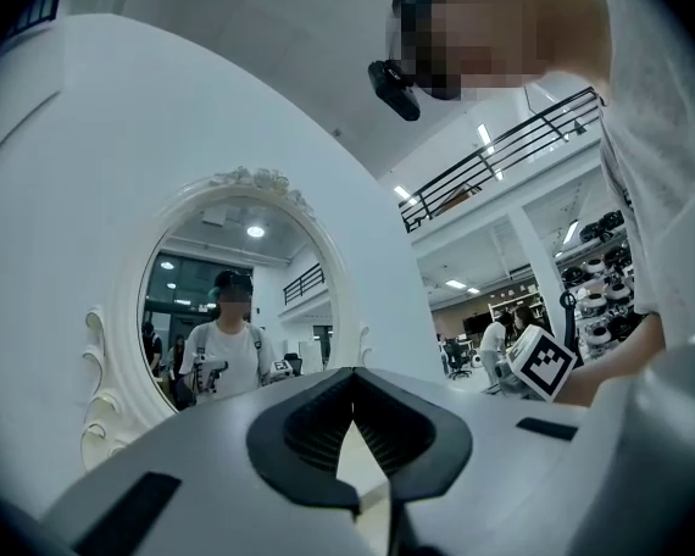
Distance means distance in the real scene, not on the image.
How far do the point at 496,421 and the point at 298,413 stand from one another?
7.3 cm

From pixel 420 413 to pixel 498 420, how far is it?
0.095ft

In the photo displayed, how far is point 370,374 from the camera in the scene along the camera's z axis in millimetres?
91

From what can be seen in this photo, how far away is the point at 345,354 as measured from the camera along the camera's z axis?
0.45 m

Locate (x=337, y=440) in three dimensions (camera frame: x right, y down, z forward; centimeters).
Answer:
(-0.6, 8.8, 8.0)

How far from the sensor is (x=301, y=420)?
0.06 meters

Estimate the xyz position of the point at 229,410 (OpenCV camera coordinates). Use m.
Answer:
(-0.046, 0.052, 0.055)

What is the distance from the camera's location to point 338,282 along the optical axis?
539mm

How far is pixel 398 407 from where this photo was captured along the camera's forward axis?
0.07 m

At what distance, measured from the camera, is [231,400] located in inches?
2.43

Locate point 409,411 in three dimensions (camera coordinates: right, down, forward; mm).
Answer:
(24, 52, 60)

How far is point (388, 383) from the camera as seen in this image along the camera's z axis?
0.264ft

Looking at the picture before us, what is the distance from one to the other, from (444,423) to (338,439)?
0.06m

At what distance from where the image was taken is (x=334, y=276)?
0.54m

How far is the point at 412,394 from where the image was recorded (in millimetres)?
69
